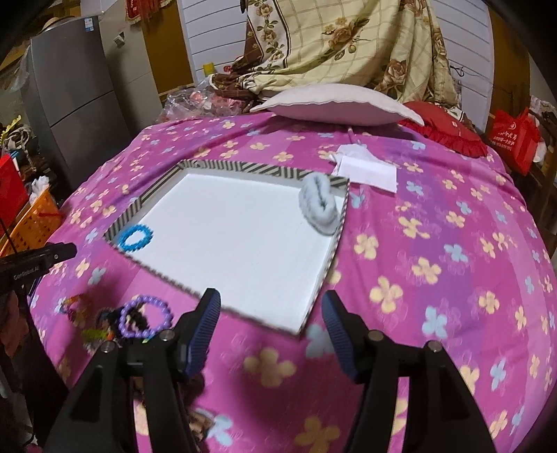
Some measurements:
- How far away from the viewer does pixel (216, 193) sit?
- 35 centimeters
- What's the depth to pixel (285, 147)?
- 45 centimeters
- Estimate how far from the lens pixel (128, 326) is.
- 19 centimeters
